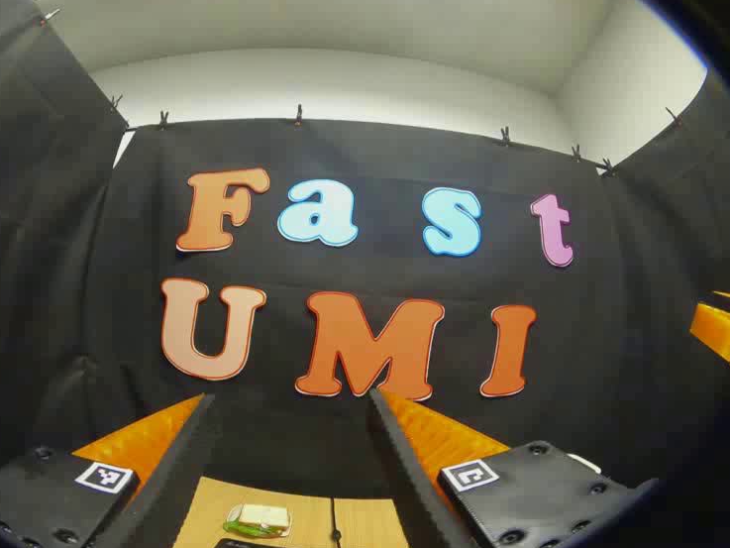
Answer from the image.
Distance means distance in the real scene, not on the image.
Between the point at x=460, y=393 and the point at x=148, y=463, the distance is 83.6 cm.
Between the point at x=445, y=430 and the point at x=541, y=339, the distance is 86.9 cm.
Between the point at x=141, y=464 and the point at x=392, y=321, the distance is 78.1 cm.
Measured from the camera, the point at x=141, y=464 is 7.1 cm away.
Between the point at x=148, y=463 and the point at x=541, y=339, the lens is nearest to the point at x=148, y=463.
